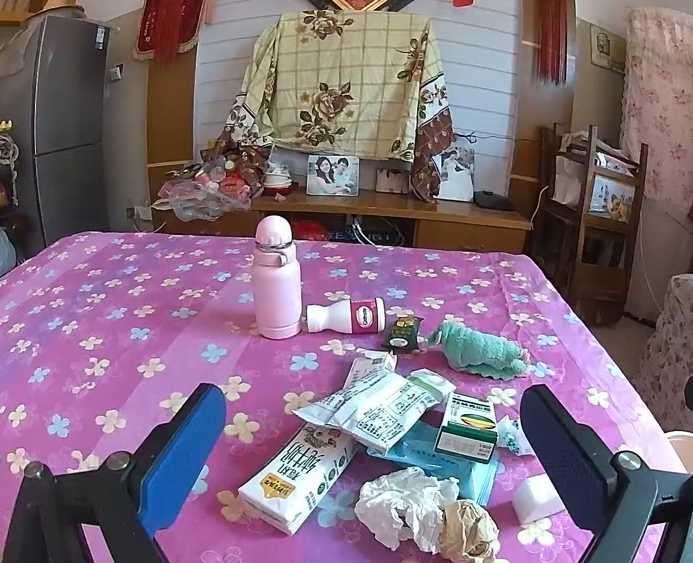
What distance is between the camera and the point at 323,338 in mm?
485

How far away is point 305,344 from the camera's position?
0.469 m

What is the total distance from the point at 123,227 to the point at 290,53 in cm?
149.6

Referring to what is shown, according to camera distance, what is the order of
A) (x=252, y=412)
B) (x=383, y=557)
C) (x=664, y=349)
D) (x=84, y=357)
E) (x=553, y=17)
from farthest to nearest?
(x=553, y=17), (x=664, y=349), (x=84, y=357), (x=252, y=412), (x=383, y=557)

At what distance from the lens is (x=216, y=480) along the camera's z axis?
0.860ft

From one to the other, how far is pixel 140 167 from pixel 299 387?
200.3 cm

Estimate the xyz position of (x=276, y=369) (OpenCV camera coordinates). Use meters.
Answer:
(-0.088, 0.109, 0.417)

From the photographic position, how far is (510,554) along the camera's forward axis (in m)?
0.190

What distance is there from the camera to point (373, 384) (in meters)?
0.309

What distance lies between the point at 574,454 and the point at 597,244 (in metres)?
1.719

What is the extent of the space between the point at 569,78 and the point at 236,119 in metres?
1.752

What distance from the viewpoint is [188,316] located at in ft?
1.716

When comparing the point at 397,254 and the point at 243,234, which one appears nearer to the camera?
the point at 397,254

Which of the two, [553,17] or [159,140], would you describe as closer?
[553,17]

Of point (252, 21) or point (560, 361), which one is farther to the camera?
point (252, 21)

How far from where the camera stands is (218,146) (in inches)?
58.58

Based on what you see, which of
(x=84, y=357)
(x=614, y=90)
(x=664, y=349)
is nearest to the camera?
(x=84, y=357)

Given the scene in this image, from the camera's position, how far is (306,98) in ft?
4.862

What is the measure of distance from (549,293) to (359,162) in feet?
3.930

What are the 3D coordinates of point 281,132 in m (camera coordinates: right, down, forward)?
(-0.330, -0.734, 1.586)

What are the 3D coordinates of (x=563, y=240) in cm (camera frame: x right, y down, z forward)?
(98.4, -19.5, 135.1)

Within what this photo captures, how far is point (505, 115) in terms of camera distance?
1514 mm

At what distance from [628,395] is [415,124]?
1.354 meters
